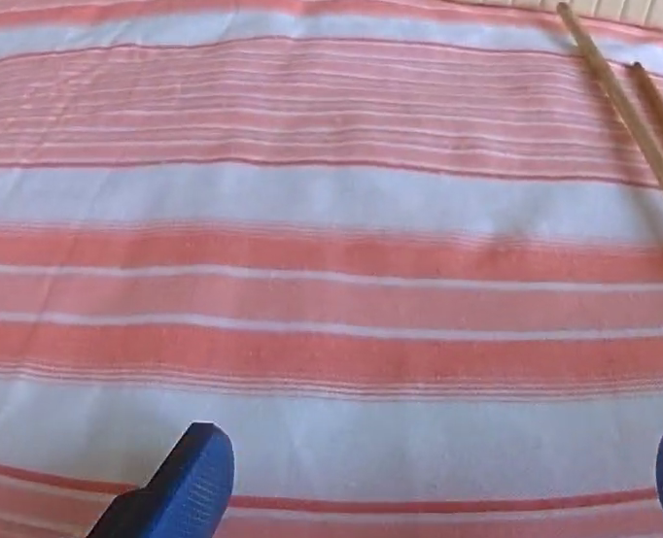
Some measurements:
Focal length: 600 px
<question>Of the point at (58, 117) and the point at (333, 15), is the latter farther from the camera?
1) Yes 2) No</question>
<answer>1) Yes</answer>
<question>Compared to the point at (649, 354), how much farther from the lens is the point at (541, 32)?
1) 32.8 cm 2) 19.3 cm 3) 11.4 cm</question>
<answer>3) 11.4 cm</answer>
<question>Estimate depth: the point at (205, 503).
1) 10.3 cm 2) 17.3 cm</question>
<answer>1) 10.3 cm</answer>
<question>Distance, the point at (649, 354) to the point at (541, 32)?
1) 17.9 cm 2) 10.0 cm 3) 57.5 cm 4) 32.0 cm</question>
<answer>1) 17.9 cm</answer>
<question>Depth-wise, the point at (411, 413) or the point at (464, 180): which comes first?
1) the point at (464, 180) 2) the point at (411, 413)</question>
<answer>2) the point at (411, 413)</answer>
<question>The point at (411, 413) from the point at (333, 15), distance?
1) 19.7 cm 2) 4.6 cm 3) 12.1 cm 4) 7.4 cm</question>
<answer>1) 19.7 cm</answer>
